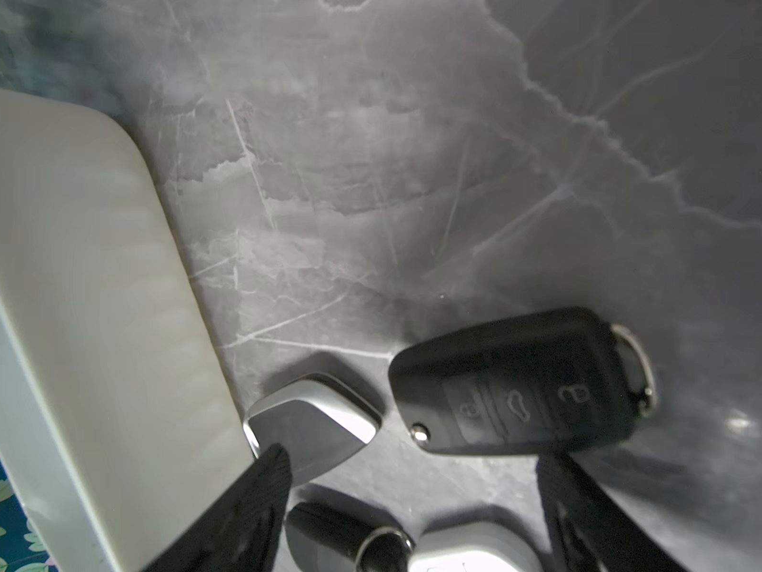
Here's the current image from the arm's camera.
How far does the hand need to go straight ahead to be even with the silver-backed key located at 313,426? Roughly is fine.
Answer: Looks like 3 cm.
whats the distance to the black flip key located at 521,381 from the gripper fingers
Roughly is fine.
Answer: Approximately 4 cm.
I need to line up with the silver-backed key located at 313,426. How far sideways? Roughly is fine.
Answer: 4 cm left.
